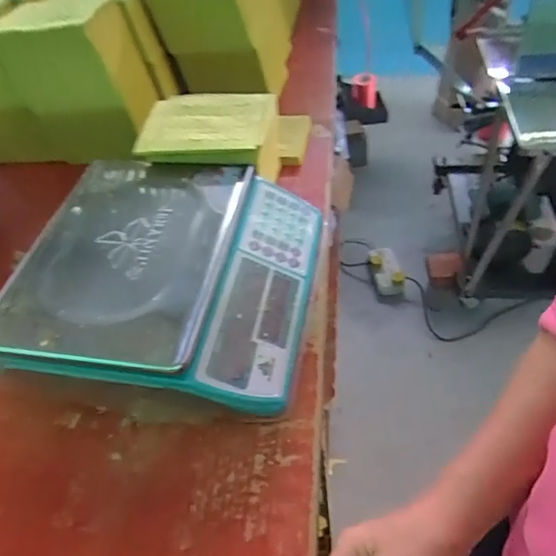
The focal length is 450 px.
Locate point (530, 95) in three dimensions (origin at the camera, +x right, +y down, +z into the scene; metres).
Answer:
(0.672, -0.485, 1.208)

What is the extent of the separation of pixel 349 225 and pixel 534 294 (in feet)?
2.556

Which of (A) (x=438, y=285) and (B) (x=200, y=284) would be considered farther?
(A) (x=438, y=285)

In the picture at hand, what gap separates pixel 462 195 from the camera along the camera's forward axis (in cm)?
181.1

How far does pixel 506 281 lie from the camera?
4.415 ft

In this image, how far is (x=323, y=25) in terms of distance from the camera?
3.552ft

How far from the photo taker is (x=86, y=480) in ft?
1.491

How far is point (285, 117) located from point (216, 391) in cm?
50.5

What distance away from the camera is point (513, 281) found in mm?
1351

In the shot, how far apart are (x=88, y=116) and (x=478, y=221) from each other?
1134 mm

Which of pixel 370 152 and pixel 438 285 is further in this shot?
pixel 370 152

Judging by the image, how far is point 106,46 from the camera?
711 millimetres

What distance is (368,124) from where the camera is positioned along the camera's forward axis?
209.4cm

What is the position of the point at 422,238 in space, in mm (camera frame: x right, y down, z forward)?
(569, -154, 1785)

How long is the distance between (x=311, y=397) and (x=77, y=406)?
0.251m

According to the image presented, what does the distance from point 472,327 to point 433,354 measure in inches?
7.30

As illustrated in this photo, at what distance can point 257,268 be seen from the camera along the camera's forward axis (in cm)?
51.6

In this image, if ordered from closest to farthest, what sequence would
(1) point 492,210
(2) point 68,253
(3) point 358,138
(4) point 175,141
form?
(2) point 68,253 → (4) point 175,141 → (1) point 492,210 → (3) point 358,138

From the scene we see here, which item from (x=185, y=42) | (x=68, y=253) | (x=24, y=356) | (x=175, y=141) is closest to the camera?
(x=24, y=356)

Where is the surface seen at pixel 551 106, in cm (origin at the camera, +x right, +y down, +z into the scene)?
(75.8, -47.5, 125.8)

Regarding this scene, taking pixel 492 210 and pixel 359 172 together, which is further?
pixel 359 172

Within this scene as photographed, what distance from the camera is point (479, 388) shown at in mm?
1260

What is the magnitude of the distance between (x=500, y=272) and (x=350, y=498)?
0.774 m
